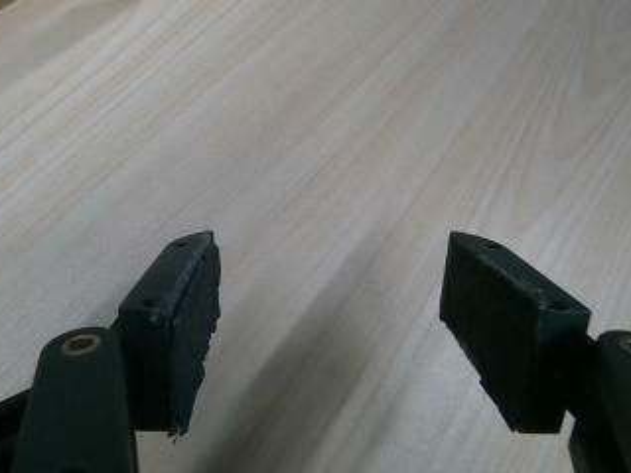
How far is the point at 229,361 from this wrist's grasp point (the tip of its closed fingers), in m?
0.04

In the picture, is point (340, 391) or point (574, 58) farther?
point (574, 58)

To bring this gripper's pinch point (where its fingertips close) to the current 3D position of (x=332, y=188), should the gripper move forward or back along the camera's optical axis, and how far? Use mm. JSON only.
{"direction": "forward", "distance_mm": 37}

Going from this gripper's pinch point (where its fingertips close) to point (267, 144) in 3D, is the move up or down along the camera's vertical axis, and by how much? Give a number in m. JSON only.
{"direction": "up", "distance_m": 0.040}

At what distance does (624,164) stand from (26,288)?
0.735 feet

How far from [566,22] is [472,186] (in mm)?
114

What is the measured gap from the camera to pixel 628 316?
0.15 m

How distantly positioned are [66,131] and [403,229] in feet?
0.39

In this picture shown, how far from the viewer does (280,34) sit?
0.565 ft

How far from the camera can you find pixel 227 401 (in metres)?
0.12

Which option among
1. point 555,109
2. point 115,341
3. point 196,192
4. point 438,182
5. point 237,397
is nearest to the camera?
point 115,341

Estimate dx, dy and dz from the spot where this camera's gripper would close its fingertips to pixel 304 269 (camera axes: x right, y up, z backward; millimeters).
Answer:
(-7, -3, -24)

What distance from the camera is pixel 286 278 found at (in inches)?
5.33

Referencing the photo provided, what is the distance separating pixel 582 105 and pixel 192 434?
0.20 m

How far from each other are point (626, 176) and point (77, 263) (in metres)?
0.21

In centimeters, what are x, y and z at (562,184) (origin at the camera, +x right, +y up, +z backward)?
(9.6, 2.0, -17.1)

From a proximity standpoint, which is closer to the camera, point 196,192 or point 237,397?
point 237,397

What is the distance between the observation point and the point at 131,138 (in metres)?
0.14

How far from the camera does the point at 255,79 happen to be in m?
0.16

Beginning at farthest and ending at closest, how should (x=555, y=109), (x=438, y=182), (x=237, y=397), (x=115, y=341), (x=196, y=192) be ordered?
(x=555, y=109)
(x=438, y=182)
(x=196, y=192)
(x=237, y=397)
(x=115, y=341)

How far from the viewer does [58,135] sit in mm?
138

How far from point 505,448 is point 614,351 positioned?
79mm

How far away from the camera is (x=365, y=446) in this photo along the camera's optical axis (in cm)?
12.2

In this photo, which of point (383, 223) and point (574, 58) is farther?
point (574, 58)

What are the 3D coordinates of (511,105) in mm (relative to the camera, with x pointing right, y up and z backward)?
(81, 55, -182)

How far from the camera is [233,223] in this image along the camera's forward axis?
0.454 ft

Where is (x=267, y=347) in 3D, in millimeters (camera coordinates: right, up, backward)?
(-14, -33, -126)
